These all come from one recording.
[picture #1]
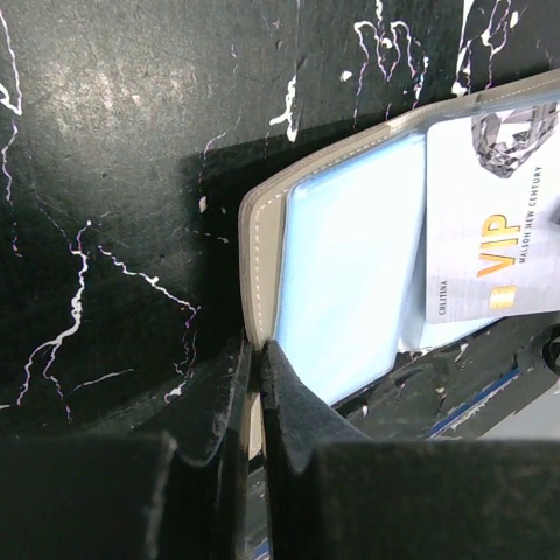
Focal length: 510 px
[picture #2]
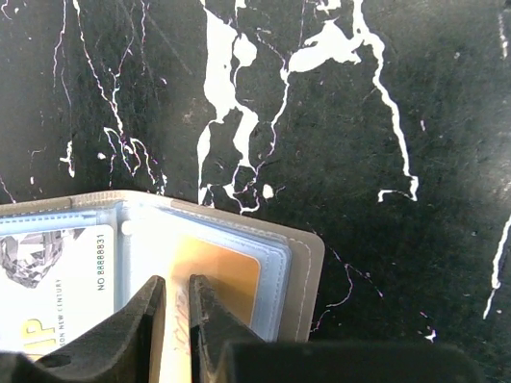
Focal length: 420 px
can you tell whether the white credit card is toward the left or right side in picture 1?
right
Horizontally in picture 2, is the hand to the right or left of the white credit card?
right
